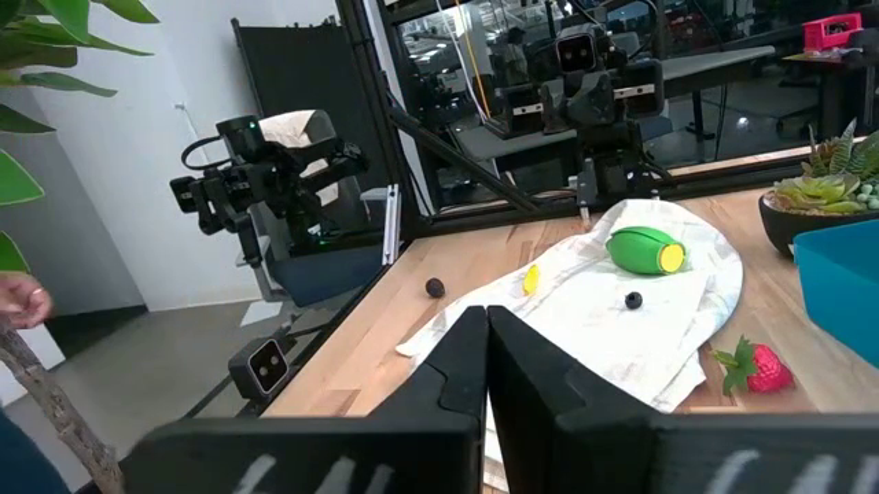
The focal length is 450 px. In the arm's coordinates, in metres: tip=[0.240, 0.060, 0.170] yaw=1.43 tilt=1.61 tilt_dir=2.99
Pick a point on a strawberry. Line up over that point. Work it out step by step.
Strawberry: pixel (758, 372)
Where the gripper would land: below the picture
Error right in the picture ~ 0.165 m
Error up in the picture ~ 0.158 m
Picture right, in the arm's axes = (cos(yaw), sin(yaw)) = (cos(1.43), sin(1.43)) = (0.140, 0.990)
Picture up, in the arm's axes = (-sin(yaw), cos(yaw)) = (-0.990, 0.140)
Move = error right * picture right + error up * picture up = 0.165 * (0.140, 0.990) + 0.158 * (-0.990, 0.140) = (-0.133, 0.185) m
Target = tip + move = (0.240, 0.060) + (-0.133, 0.185) = (0.107, 0.245) m
Distance to move = sqrt((-0.133)**2 + 0.185**2) = 0.228 m
Lined up already (within 0.02 m)? 0.228 >= 0.02, so no
